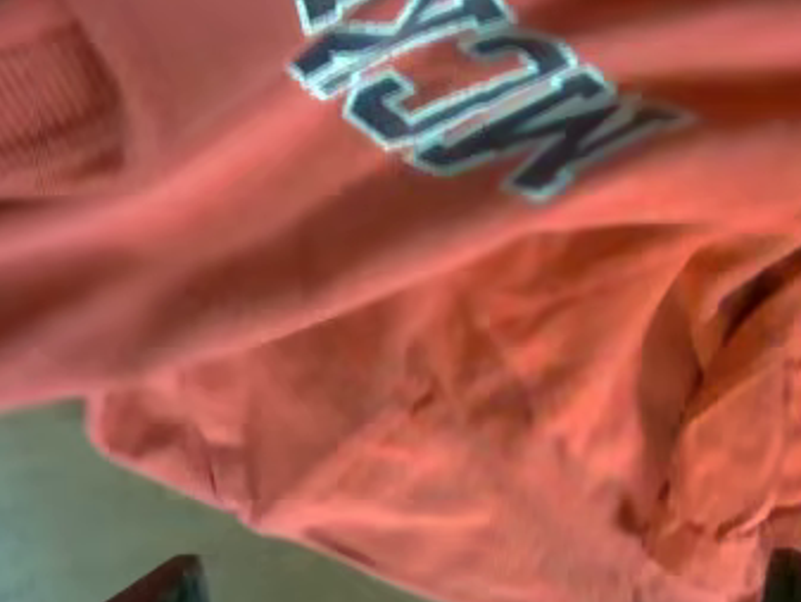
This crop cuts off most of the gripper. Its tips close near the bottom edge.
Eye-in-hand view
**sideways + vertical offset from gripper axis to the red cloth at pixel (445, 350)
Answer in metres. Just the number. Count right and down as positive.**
-0.011, 0.020

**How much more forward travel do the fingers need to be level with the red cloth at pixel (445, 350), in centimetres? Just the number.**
10.0

